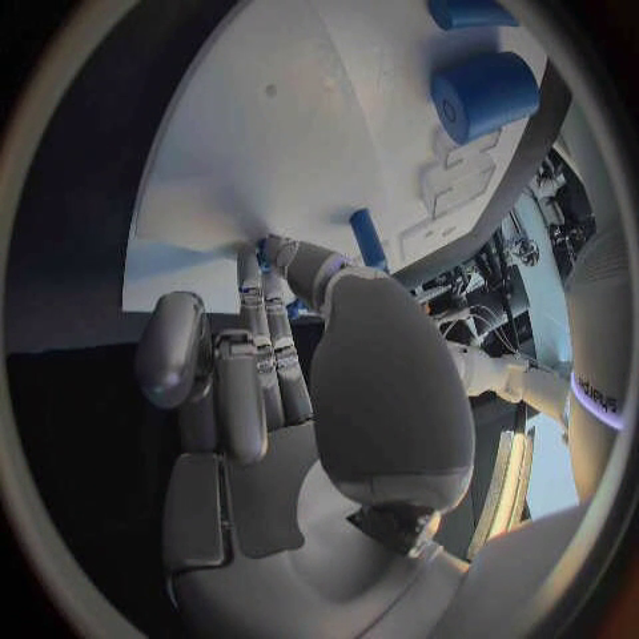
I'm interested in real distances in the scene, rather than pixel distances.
**Distance of the spot at [225, 254] relative to the spot at [445, 155]?**
about 0.182m

**Guess how far the spot at [368, 121] is from the lens.**
about 0.072m

**I'd like to know the distance between the spot at [437, 203] and the spot at [368, 121].**
about 0.095m

**Compute the depth of the spot at [445, 285] in camera coordinates.**
about 1.419m

**Along the optical axis, what's the offset from the spot at [437, 203] to the spot at [400, 245]?**
about 0.106m

**How far does the spot at [435, 246] lie from the point of view of this shot?**
about 0.291m

